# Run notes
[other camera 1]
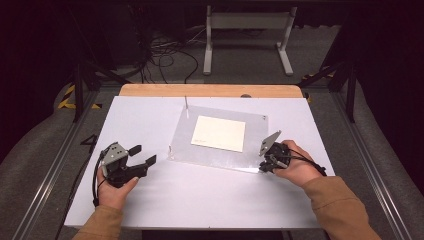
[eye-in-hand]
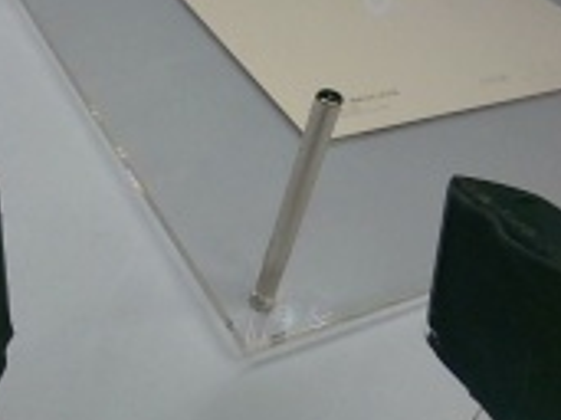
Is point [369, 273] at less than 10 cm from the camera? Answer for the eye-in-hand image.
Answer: No.
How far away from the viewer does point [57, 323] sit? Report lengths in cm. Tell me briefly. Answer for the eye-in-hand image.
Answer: Maybe 18.3 cm.
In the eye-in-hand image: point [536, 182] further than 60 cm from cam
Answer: No.
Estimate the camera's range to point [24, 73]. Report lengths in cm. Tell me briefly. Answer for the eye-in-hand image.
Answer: Roughly 26.8 cm.
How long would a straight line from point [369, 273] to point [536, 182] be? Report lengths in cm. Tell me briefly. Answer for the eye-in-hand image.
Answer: ~9.0 cm
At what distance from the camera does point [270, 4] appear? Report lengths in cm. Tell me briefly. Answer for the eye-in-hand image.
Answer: Looks like 34.7 cm.
